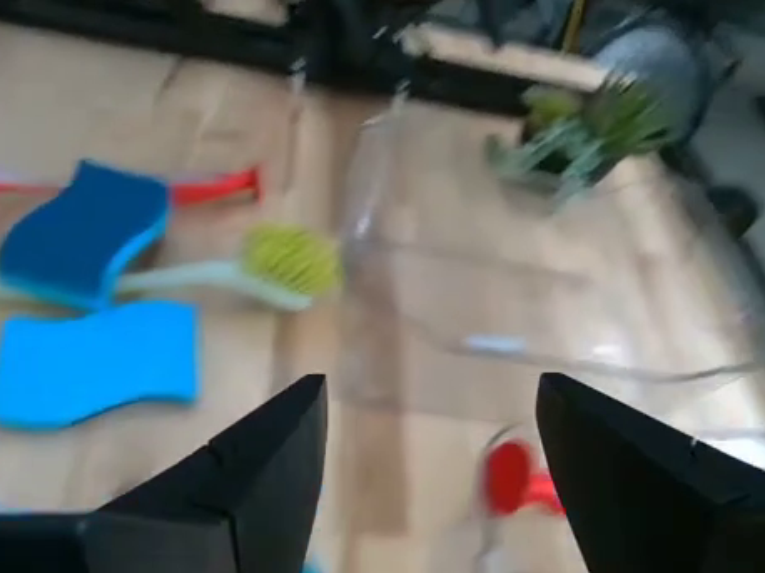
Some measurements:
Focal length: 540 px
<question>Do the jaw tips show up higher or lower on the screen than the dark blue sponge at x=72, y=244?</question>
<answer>lower</answer>
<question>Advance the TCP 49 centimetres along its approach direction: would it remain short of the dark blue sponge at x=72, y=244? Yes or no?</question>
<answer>no</answer>
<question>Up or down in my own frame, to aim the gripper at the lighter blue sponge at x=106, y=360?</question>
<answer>down</answer>
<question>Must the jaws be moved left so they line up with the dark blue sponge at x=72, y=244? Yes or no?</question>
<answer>yes</answer>
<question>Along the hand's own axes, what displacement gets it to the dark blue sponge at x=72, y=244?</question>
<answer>left by 20.5 centimetres, then down by 2.7 centimetres, then forward by 22.3 centimetres</answer>
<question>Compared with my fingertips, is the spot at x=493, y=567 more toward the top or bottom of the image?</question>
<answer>bottom</answer>
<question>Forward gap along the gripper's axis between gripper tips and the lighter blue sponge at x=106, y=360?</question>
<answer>approximately 17.9 centimetres</answer>
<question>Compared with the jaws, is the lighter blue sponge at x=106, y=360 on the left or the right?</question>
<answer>left</answer>
